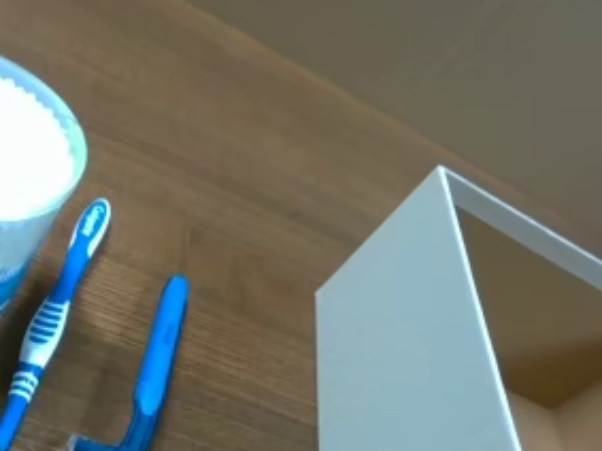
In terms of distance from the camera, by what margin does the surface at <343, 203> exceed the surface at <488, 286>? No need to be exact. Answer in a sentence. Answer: The distance from the camera to the surface at <343, 203> minus the distance to the surface at <488, 286> comes out to 10 cm.
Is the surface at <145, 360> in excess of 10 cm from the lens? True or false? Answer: true
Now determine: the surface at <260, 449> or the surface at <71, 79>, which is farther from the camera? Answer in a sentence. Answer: Of the pair the surface at <260, 449> and the surface at <71, 79>, the one farther out is the surface at <71, 79>.
